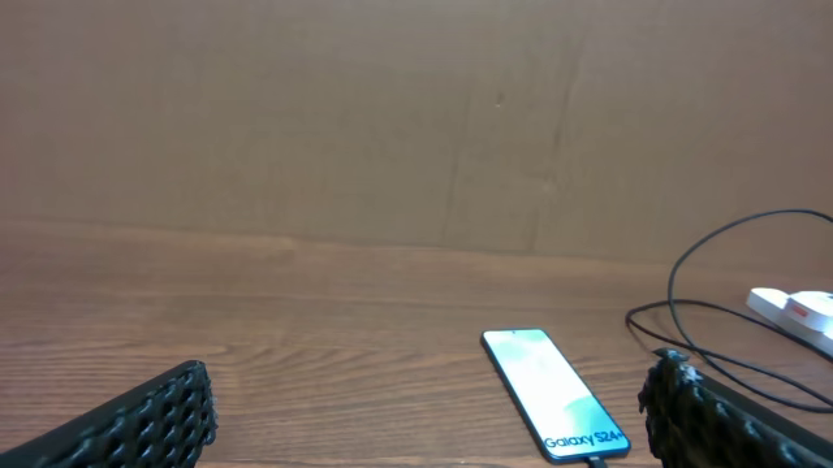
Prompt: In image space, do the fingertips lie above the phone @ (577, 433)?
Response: Yes.

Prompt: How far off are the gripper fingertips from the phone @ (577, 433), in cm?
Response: I estimate 30.5 cm.

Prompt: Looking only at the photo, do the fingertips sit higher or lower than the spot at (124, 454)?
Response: The fingertips are higher in the photo.

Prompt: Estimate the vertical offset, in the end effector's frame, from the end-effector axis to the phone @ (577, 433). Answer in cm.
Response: It's 22.1 cm down.

